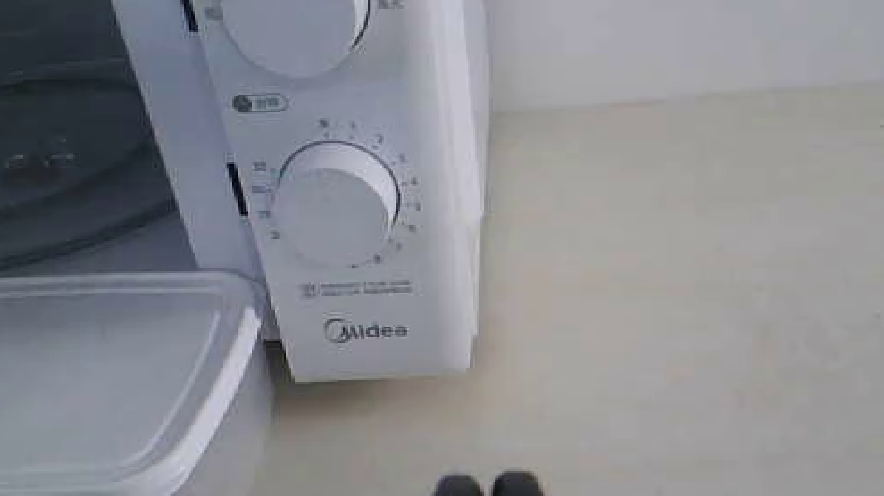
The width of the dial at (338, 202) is 4.4 cm.
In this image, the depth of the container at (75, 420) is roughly 31.2 cm.
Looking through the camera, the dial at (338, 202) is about 32.6 cm away.
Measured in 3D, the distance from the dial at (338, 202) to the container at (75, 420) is 12.0 cm.
